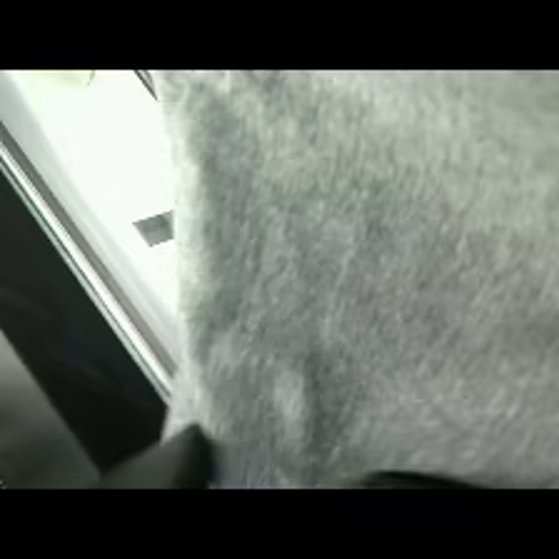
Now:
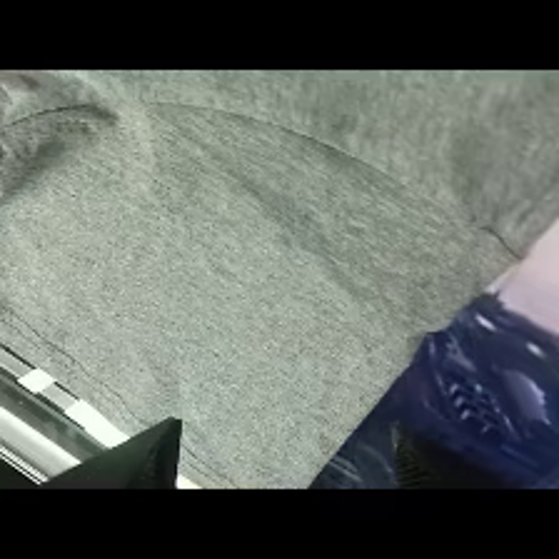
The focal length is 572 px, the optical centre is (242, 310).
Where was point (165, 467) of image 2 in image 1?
on the gripper
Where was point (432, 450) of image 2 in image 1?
on the gripper
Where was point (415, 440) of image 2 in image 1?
on the gripper
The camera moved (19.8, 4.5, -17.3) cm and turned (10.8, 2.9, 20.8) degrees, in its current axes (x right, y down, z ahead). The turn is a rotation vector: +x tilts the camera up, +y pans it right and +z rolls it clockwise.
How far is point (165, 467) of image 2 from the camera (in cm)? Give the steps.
Same point in image 1: it moves with the camera, so can't triangulate
Depth by eye ≈ 14.7 cm
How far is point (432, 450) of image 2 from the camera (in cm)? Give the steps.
Same point in image 1: it moves with the camera, so can't triangulate
Depth by eye ≈ 13.8 cm
